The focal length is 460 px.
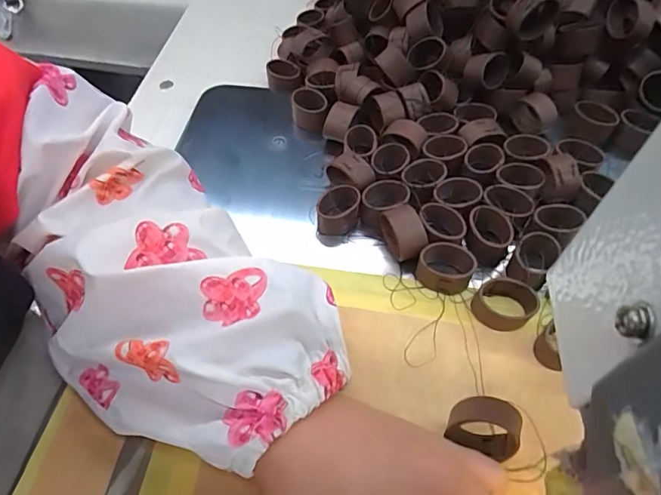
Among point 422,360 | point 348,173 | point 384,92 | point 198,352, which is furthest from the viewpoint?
point 384,92

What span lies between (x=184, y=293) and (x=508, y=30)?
0.967 ft

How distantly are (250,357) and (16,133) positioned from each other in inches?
5.58

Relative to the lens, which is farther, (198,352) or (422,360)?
(422,360)

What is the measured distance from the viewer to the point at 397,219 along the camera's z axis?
0.27 m

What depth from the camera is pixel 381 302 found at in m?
0.27

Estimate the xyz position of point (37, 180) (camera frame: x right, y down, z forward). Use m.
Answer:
(-0.136, -0.031, 0.212)

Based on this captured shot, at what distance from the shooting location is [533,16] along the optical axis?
323 millimetres

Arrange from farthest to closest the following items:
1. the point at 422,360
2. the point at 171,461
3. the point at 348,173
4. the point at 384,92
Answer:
the point at 384,92 → the point at 348,173 → the point at 422,360 → the point at 171,461

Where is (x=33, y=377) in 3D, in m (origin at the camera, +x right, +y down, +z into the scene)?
(-0.164, 0.072, 0.251)

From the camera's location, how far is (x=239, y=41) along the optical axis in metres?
0.76

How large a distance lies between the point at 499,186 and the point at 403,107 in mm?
94

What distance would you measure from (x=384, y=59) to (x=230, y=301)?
0.24 m

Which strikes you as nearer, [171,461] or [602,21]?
[171,461]

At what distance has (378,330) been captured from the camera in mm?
257

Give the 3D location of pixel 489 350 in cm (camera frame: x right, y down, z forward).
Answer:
(8.7, 5.6, 25.0)

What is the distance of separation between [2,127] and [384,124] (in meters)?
0.23

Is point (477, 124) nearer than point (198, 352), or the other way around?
point (198, 352)

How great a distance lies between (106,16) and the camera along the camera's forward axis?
1.948ft

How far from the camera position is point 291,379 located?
18.4cm

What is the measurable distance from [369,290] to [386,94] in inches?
6.25

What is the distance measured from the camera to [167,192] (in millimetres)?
234

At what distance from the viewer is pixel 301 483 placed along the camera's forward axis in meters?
0.17
